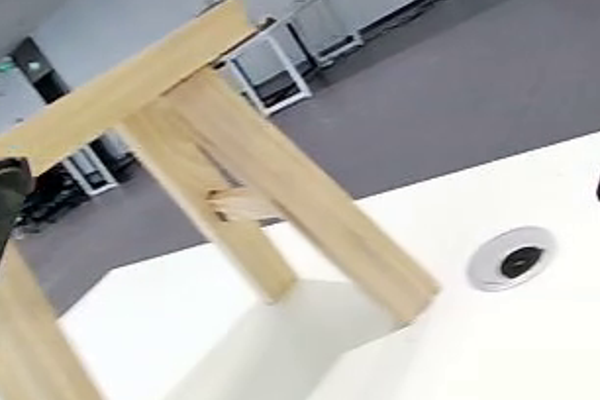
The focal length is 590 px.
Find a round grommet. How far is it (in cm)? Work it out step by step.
Location: (514, 255)
Edge pixels: (470, 280), (552, 238)
Apparent span = √((552 - 470)² + (280 - 238)²) = 92 px
Physical span ≈ 5.7 cm
Distance from the camera = focal length × physical span / apparent span = 590 × 5.7 / 92 = 36.6 cm
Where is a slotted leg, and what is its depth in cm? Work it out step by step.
Location: (232, 132)
Edge pixels: (284, 215), (322, 173)
Apparent span = √((322 - 284)² + (215 - 173)²) = 57 px
Physical span ≈ 3.5 cm
Distance from the camera = focal length × physical span / apparent span = 590 × 3.5 / 57 = 36.2 cm
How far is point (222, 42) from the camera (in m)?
0.356
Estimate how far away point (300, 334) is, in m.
0.435
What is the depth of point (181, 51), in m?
0.339
